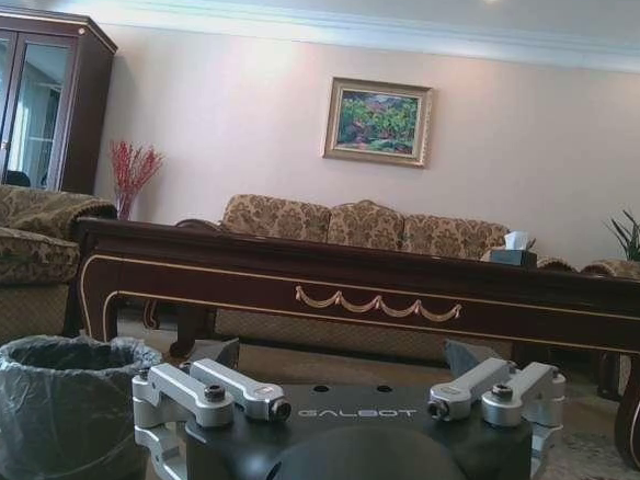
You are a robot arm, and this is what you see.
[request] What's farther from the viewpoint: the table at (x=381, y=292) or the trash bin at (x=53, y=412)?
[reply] The table.
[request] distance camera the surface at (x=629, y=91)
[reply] Approx. 335 centimetres.
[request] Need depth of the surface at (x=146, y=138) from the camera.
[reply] Approx. 342 centimetres.
